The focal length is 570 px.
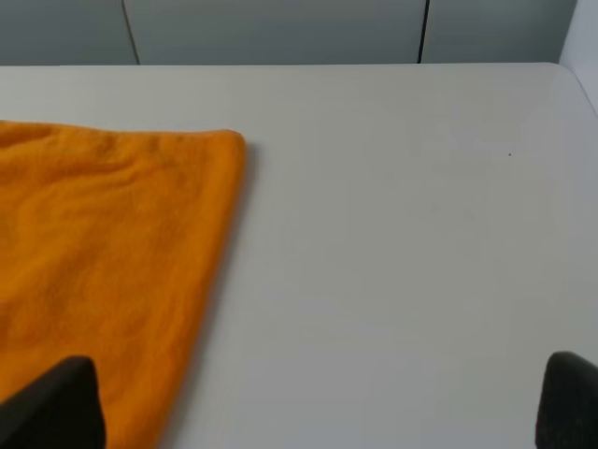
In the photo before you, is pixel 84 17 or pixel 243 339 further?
pixel 84 17

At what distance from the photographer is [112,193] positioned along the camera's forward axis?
50.8 cm

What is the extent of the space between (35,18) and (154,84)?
213 millimetres

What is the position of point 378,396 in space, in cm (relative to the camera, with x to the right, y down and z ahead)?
(5.1, 11.3, 38.0)

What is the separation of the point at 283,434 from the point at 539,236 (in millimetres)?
266

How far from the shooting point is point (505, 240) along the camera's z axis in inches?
18.55

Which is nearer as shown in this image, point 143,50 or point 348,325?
point 348,325

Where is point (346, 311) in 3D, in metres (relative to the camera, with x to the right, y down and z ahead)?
(0.033, 0.064, 0.426)

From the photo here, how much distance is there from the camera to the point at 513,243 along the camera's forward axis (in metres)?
0.469

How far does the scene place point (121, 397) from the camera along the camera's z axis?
37.8cm

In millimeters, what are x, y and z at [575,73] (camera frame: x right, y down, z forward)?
(314, -175, 660)

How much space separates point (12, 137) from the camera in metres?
0.571

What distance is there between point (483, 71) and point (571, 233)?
245mm

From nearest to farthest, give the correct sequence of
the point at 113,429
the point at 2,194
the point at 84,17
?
the point at 113,429
the point at 2,194
the point at 84,17

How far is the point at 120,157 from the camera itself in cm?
54.0

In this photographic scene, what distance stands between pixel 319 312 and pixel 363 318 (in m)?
0.033

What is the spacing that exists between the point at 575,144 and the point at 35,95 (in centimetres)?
56.2

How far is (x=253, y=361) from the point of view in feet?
1.308

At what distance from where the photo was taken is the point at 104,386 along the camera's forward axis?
15.20 inches

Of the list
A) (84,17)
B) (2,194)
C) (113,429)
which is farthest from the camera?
(84,17)

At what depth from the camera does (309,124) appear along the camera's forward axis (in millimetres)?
582

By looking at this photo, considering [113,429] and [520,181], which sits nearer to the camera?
[113,429]

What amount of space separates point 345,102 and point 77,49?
37.6cm
